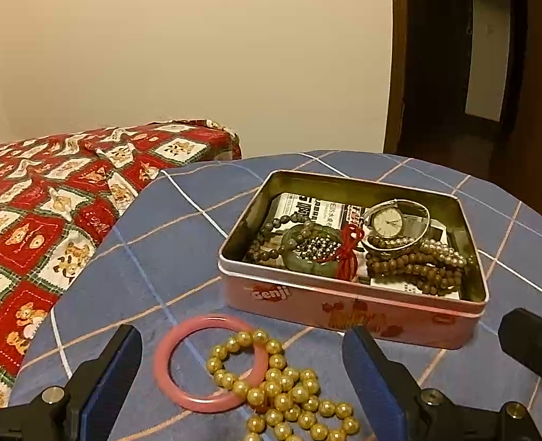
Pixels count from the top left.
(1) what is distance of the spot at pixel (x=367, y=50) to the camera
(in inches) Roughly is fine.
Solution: Looks like 47 inches.
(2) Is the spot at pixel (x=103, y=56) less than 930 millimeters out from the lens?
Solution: No.
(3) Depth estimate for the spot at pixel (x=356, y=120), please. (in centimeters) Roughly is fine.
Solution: 139 centimeters from the camera.
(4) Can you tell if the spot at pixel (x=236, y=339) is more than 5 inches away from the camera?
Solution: Yes.
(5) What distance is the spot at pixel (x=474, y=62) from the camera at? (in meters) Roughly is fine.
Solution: It's about 2.31 meters away.
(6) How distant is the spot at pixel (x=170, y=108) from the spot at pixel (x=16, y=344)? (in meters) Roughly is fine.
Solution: Around 1.48 meters, point to point.
